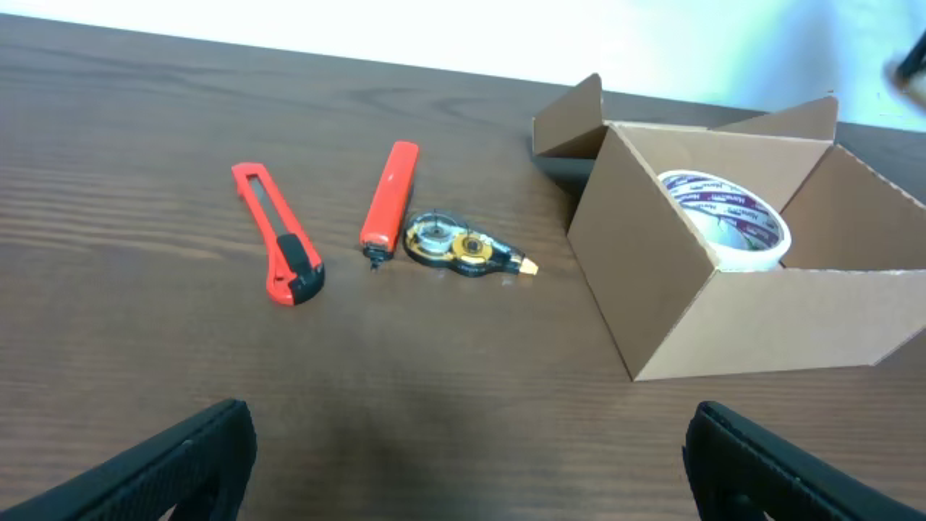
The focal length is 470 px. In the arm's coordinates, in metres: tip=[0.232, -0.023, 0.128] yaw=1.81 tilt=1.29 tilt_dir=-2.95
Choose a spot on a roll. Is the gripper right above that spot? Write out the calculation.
Roll: pixel (729, 219)
Spot straight below the gripper: below the picture
Error right in the picture ~ 0.190 m
Error up in the picture ~ 0.204 m
Picture right, in the arm's axes = (cos(yaw), sin(yaw)) = (cos(1.81), sin(1.81)) = (-0.237, 0.972)
Picture up, in the arm's axes = (-sin(yaw), cos(yaw)) = (-0.972, -0.237)
Move = error right * picture right + error up * picture up = 0.190 * (-0.237, 0.972) + 0.204 * (-0.972, -0.237) = (-0.243, 0.136) m
New position = tip + move = (0.232, -0.023) + (-0.243, 0.136) = (-0.011, 0.113) m
Distance to move = sqrt((-0.243)**2 + 0.136**2) = 0.278 m
Lined up (within 0.02 m)? 0.278 >= 0.02, so no
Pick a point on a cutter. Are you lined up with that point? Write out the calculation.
Cutter: pixel (278, 235)
Spot straight below the gripper: below the picture
Error right in the picture ~ -0.105 m
Error up in the picture ~ 0.190 m
Picture right, in the arm's axes = (cos(yaw), sin(yaw)) = (cos(1.81), sin(1.81)) = (-0.237, 0.972)
Picture up, in the arm's axes = (-sin(yaw), cos(yaw)) = (-0.972, -0.237)
Move = error right * picture right + error up * picture up = -0.105 * (-0.237, 0.972) + 0.190 * (-0.972, -0.237) = (-0.160, -0.147) m
New position = tip + move = (0.232, -0.023) + (-0.160, -0.147) = (0.072, -0.170) m
Distance to move = sqrt((-0.160)**2 + (-0.147)**2) = 0.217 m
Lined up (within 0.02 m)? 0.217 >= 0.02, so no
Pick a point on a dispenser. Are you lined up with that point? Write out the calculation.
Dispenser: pixel (463, 248)
Spot straight below the gripper: below the picture
Error right in the picture ~ 0.018 m
Error up in the picture ~ 0.199 m
Picture right, in the arm's axes = (cos(yaw), sin(yaw)) = (cos(1.81), sin(1.81)) = (-0.237, 0.972)
Picture up, in the arm's axes = (-sin(yaw), cos(yaw)) = (-0.972, -0.237)
Move = error right * picture right + error up * picture up = 0.018 * (-0.237, 0.972) + 0.199 * (-0.972, -0.237) = (-0.198, -0.030) m
New position = tip + move = (0.232, -0.023) + (-0.198, -0.030) = (0.034, -0.053) m
Distance to move = sqrt((-0.198)**2 + (-0.030)**2) = 0.200 m
Lined up (within 0.02 m)? 0.200 >= 0.02, so no
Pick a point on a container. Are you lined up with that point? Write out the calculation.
Container: pixel (753, 275)
Spot straight below the gripper: below the picture
Error right in the picture ~ 0.145 m
Error up in the picture ~ 0.114 m
Picture right, in the arm's axes = (cos(yaw), sin(yaw)) = (cos(1.81), sin(1.81)) = (-0.237, 0.972)
Picture up, in the arm's axes = (-sin(yaw), cos(yaw)) = (-0.972, -0.237)
Move = error right * picture right + error up * picture up = 0.145 * (-0.237, 0.972) + 0.114 * (-0.972, -0.237) = (-0.145, 0.114) m
New position = tip + move = (0.232, -0.023) + (-0.145, 0.114) = (0.087, 0.091) m
Distance to move = sqrt((-0.145)**2 + 0.114**2) = 0.184 m
Lined up (within 0.02 m)? 0.184 >= 0.02, so no
